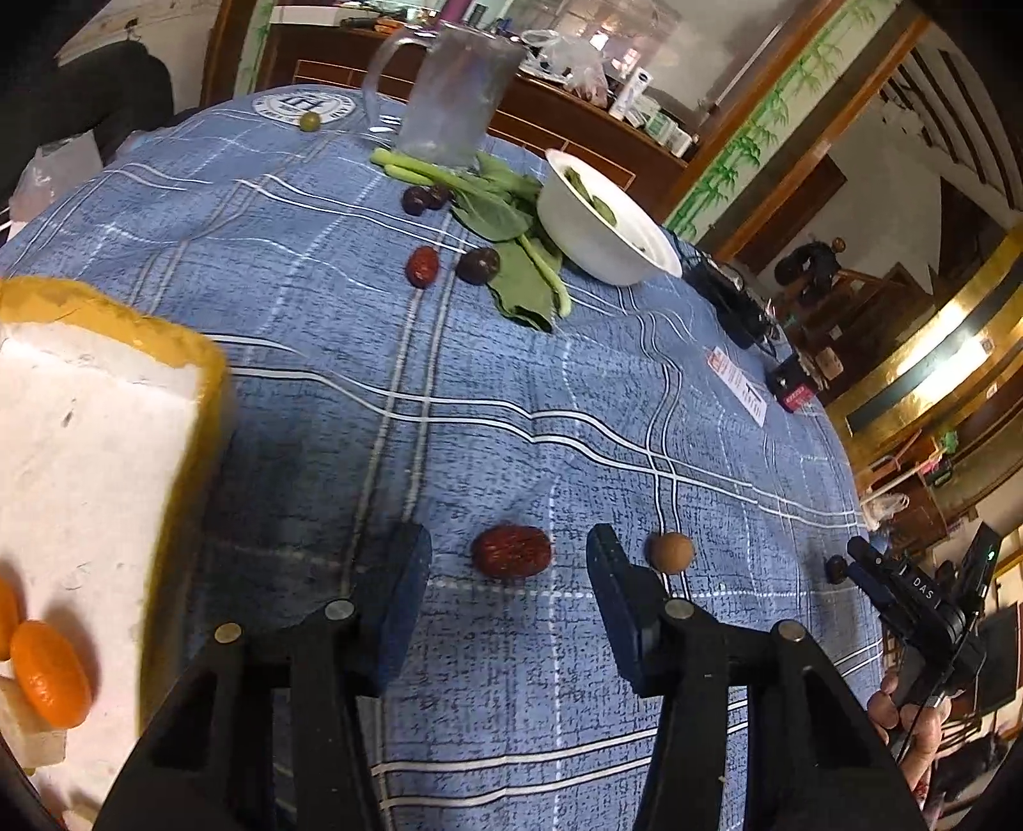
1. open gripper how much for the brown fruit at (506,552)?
Approx. 0.020 m
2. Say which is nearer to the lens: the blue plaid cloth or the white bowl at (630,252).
The blue plaid cloth
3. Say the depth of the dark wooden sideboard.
Approx. 0.711 m
